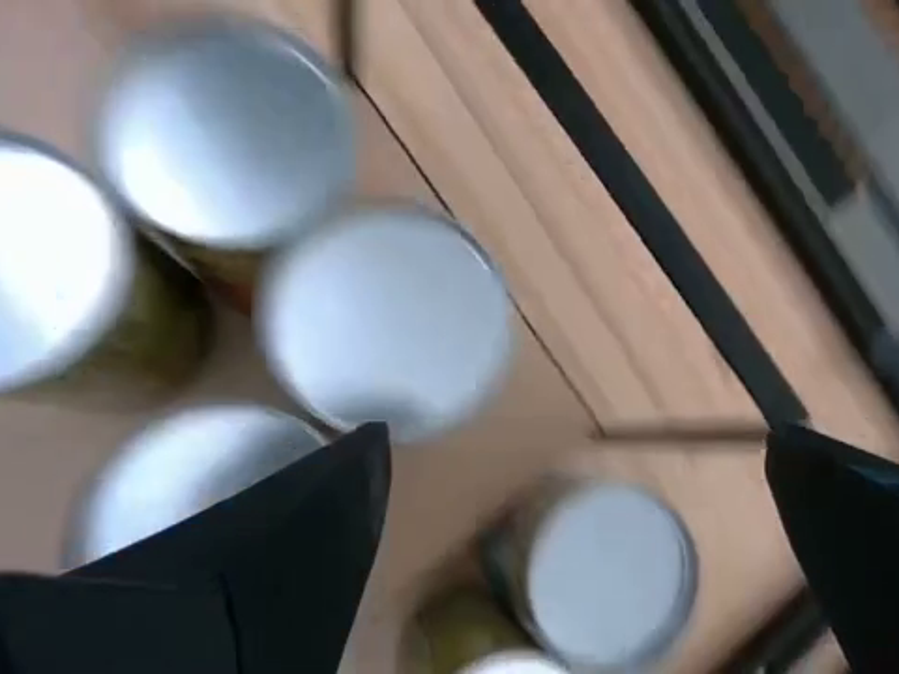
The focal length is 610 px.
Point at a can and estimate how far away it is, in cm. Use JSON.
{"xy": [383, 300], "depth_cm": 17.6}
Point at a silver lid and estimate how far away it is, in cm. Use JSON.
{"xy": [225, 141], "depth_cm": 17.2}
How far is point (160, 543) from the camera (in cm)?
6.2
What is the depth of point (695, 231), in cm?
37.3
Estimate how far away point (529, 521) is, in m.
0.240
